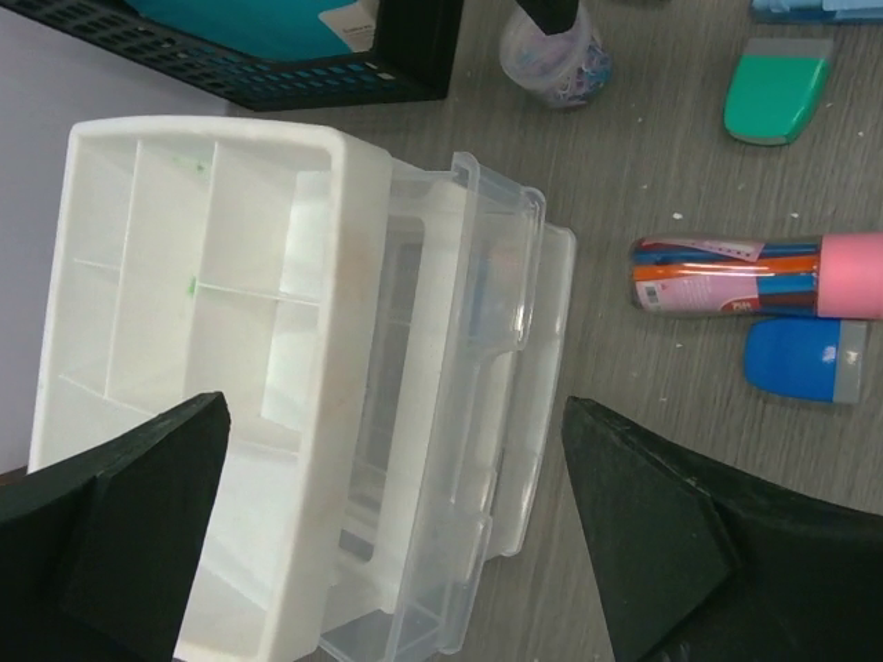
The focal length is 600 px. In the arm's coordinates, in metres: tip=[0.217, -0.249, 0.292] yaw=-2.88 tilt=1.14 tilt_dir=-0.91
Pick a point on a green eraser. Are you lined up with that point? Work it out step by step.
Green eraser: at (782, 69)
Spot straight below the gripper: (687, 406)
Error right in the picture ≈ 0.066 m
Error up in the picture ≈ 0.181 m
Picture right, in the arm's axes = (cos(yaw), sin(yaw)) = (cos(-2.88), sin(-2.88)) = (-0.966, -0.259)
Picture up, in the arm's axes = (-sin(yaw), cos(yaw)) = (0.259, -0.966)
Move = error right × picture right + error up × picture up = 0.066 × (-0.966, -0.259) + 0.181 × (0.259, -0.966) = (-0.017, -0.192) m
Target = tip + move = (0.217, -0.249) + (-0.017, -0.192) = (0.200, -0.441) m
Distance to move = √((-0.017)² + (-0.192)²) = 0.193 m
Lined up (within 0.02 m)? 0.193 ≥ 0.02, so no
